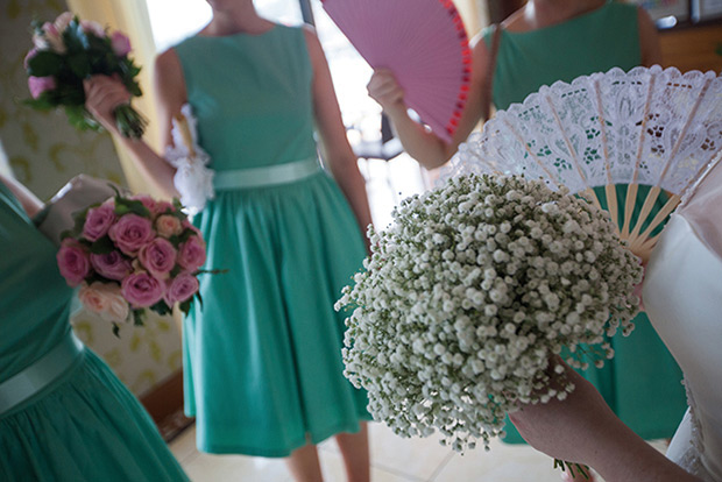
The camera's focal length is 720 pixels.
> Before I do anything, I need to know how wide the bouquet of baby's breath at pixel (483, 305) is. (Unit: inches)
Approx. 9.7 inches.
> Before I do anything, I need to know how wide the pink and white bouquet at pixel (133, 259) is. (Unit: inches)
Approx. 8.4 inches.
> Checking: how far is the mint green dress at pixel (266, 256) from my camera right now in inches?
Approx. 54.8 inches.
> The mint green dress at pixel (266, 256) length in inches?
Approx. 32.0 inches.
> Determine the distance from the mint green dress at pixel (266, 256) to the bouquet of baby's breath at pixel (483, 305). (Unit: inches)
Approx. 29.4 inches.
